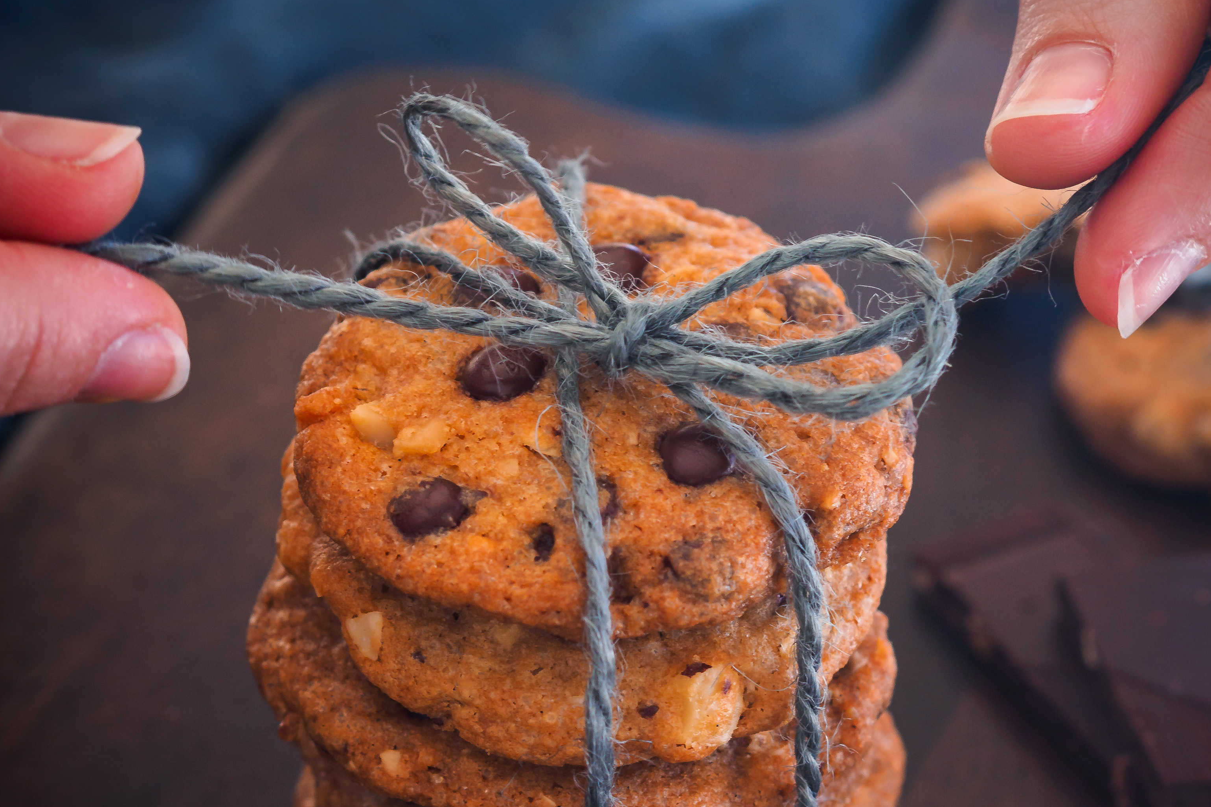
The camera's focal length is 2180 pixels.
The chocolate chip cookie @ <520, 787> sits 22cm from the camera.
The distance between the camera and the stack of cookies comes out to 21cm.
